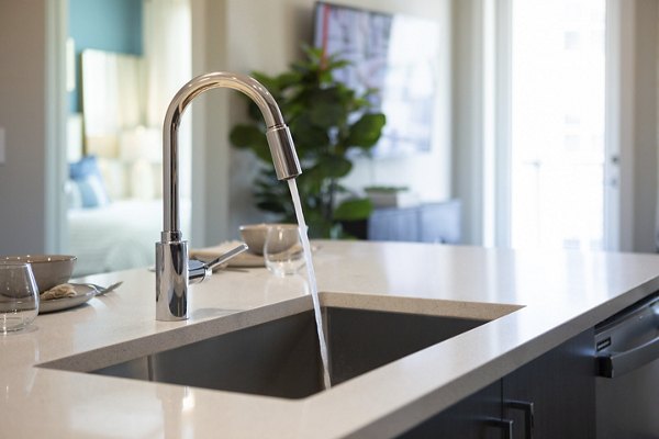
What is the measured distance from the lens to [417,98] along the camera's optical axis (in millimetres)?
6547

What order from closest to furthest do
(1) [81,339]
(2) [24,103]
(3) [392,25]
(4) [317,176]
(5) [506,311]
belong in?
(1) [81,339] → (5) [506,311] → (2) [24,103] → (4) [317,176] → (3) [392,25]

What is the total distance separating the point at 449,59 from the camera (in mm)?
7137

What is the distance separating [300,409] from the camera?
92 cm

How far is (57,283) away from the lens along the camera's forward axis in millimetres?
1593

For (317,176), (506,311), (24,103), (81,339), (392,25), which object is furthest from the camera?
(392,25)

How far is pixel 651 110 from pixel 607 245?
3.15 ft

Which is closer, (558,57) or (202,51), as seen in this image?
(202,51)

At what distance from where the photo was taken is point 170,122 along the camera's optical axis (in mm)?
1384

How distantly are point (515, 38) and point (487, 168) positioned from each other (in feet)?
3.23

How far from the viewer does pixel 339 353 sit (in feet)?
5.84

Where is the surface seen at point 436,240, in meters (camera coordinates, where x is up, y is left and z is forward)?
(-0.14, -0.69, 6.13)

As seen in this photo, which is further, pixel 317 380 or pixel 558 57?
pixel 558 57

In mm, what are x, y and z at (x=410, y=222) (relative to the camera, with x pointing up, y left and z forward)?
(-16, -484, 5707)

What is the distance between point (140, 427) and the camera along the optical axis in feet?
2.90

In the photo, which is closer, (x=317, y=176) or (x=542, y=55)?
(x=317, y=176)

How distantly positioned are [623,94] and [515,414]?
18.0 feet

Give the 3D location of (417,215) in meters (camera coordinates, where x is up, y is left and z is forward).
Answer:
(0.02, -0.54, 5.83)

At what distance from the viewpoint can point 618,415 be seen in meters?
1.79

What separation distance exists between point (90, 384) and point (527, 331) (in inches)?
23.7

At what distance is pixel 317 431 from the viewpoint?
834 millimetres

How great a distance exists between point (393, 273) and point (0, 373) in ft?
3.49

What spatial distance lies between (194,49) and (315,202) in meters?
1.01
